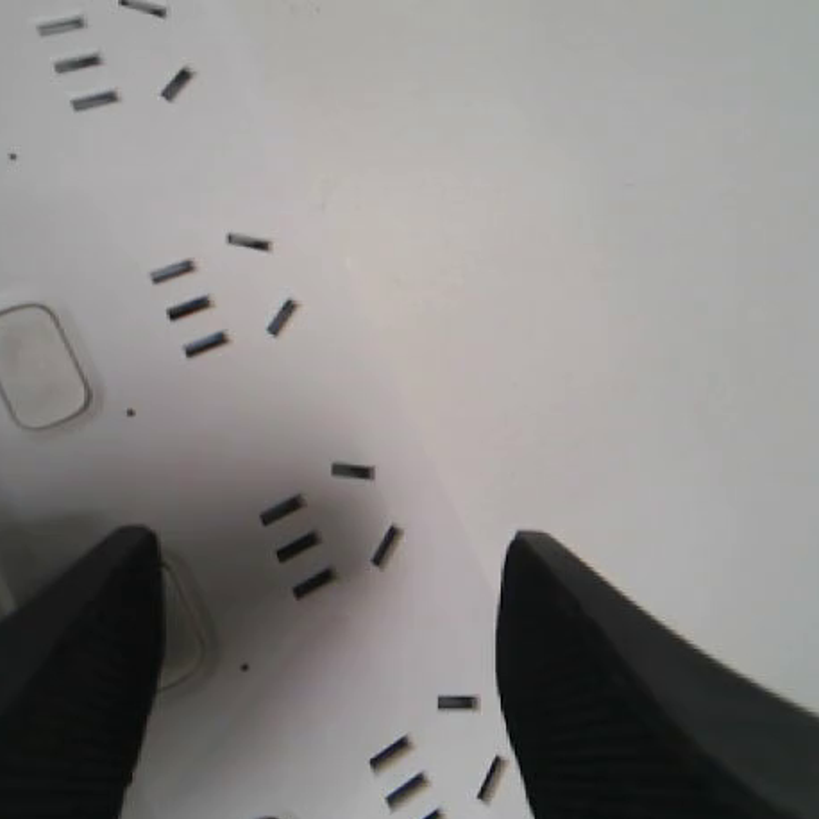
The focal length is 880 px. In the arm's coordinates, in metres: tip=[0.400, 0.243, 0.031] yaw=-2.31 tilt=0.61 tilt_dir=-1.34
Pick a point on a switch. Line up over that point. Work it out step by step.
Switch: pixel (181, 626)
Where the gripper would land: (283, 620)
Error right in the image ~ -0.017 m
Error up in the image ~ -0.001 m
Image right, in the arm's axes = (cos(yaw), sin(yaw)) = (cos(-2.31), sin(-2.31)) = (-0.674, -0.739)
Image up, in the arm's axes = (-sin(yaw), cos(yaw)) = (0.739, -0.674)
Move = error right * image right + error up * image up = -0.017 * (-0.674, -0.739) + (-0.001) * (0.739, -0.674) = (0.011, 0.013) m
New position = tip + move = (0.400, 0.243) + (0.011, 0.013) = (0.411, 0.256) m
Distance to move = sqrt(0.011**2 + 0.013**2) = 0.017 m
Already lined up (within 0.02 m)? 0.017 < 0.02, so yes
